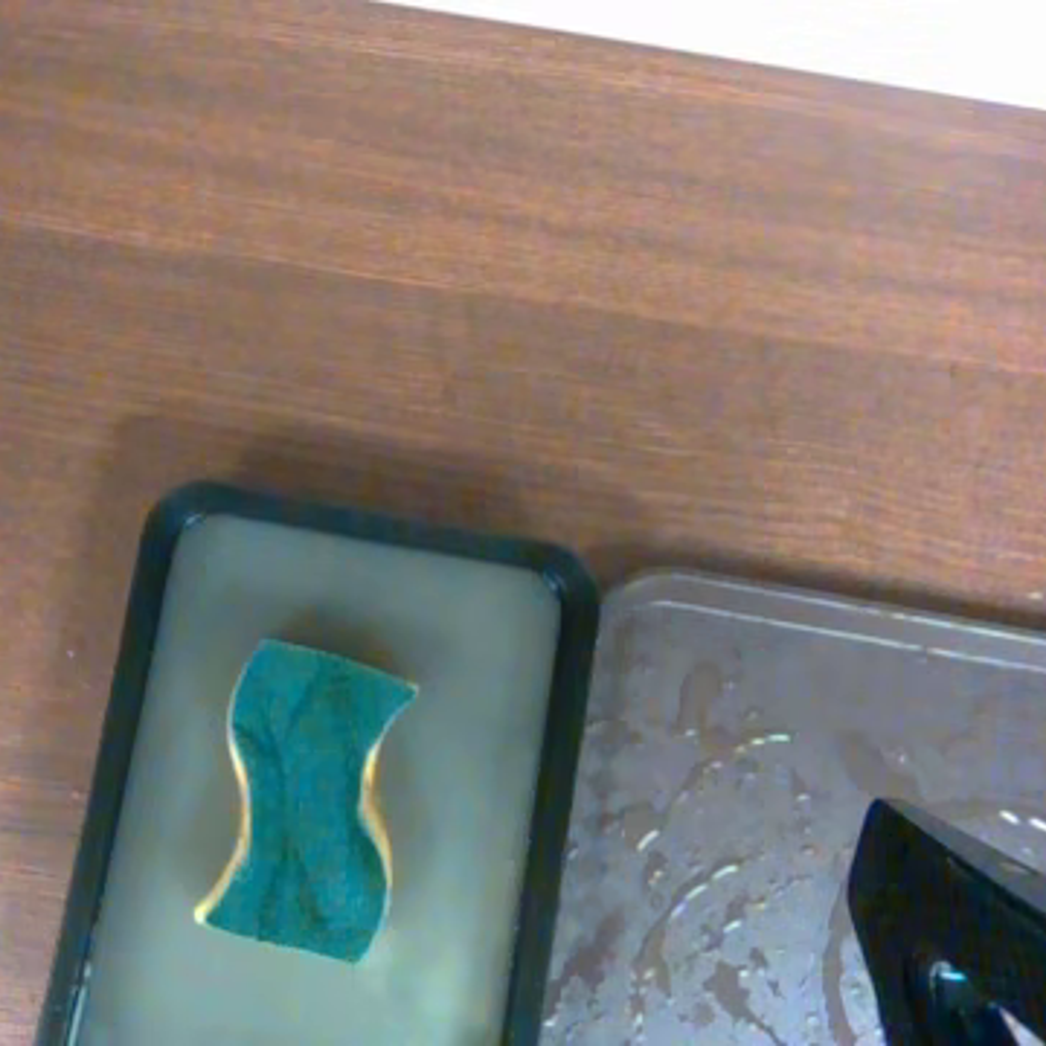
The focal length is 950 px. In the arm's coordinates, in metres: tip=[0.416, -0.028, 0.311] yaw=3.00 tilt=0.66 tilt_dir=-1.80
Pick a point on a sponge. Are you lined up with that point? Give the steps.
Sponge: at (297, 896)
Going straight down, the gripper lands at: (338, 749)
Offset right in the picture ~ -0.014 m
Offset up in the picture ~ -0.057 m
Picture right, in the arm's axes = (cos(yaw), sin(yaw)) = (cos(3.00), sin(3.00)) = (-0.990, 0.141)
Picture up, in the arm's axes = (-sin(yaw), cos(yaw)) = (-0.141, -0.990)
Move = offset right * picture right + offset up * picture up = -0.014 * (-0.990, 0.141) + (-0.057) * (-0.141, -0.990) = (0.022, 0.054) m
New position = tip + move = (0.416, -0.028) + (0.022, 0.054) = (0.438, 0.026) m
Length of the move = sqrt(0.022**2 + 0.054**2) = 0.058 m
Lined up (within 0.02 m)? 0.058 >= 0.02, so no
